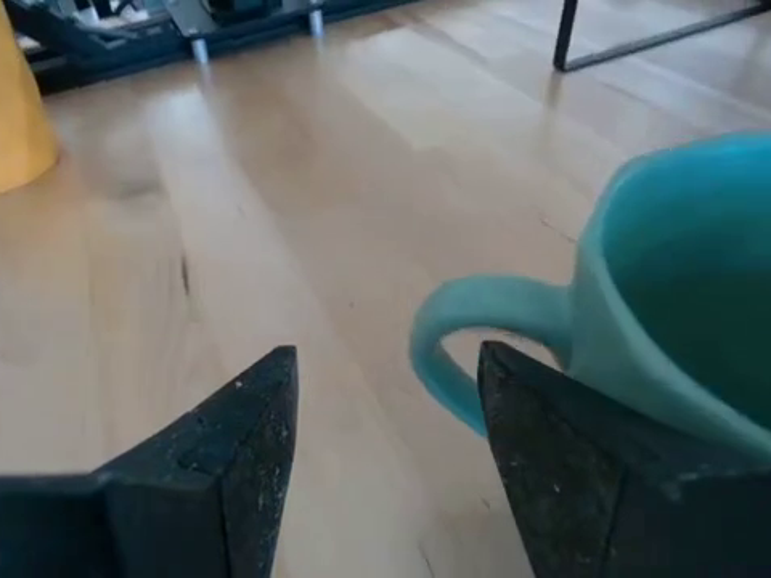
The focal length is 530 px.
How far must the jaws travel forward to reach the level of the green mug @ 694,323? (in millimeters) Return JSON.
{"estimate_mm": 23}
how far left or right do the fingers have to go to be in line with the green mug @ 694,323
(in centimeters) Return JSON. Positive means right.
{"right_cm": 7.9}
